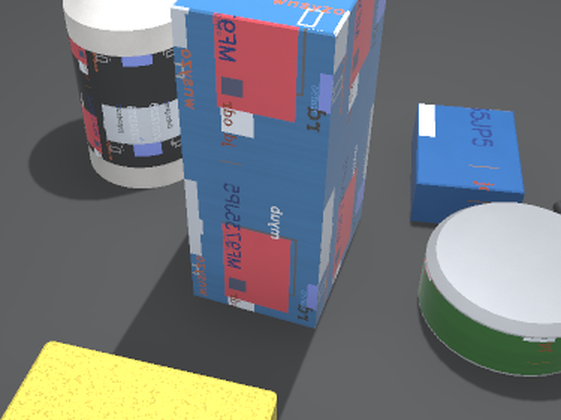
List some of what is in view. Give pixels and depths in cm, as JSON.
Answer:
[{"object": "can", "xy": [516, 289], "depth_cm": 35.5}, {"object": "box", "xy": [279, 111], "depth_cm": 30.6}]

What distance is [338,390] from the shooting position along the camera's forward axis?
0.355 metres

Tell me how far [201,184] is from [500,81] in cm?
27.7

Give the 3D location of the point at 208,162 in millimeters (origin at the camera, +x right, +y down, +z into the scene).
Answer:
(-30, -20, 335)

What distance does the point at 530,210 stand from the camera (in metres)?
0.394

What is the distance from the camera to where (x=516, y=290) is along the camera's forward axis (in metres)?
0.355

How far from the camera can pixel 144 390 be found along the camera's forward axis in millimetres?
312

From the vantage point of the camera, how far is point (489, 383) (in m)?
0.360

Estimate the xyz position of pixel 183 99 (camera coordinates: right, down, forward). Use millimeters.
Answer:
(-38, -44, 318)

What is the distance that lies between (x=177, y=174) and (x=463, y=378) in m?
0.194

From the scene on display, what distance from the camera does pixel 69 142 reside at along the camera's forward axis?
0.487m

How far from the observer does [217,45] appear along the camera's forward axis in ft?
0.972

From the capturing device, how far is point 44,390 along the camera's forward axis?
31.1 cm

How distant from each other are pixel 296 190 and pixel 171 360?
10.2cm
